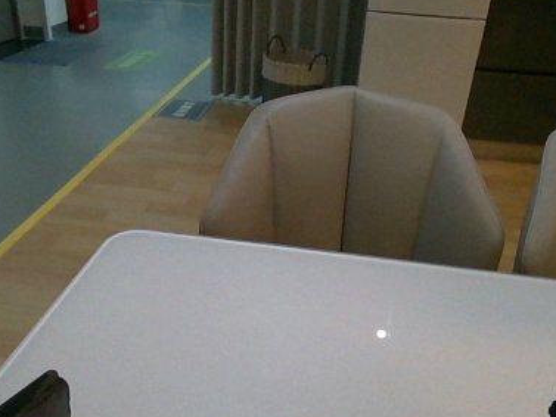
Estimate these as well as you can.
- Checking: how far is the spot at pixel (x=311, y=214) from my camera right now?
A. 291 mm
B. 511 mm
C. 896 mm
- C
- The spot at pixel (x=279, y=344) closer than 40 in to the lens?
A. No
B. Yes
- B
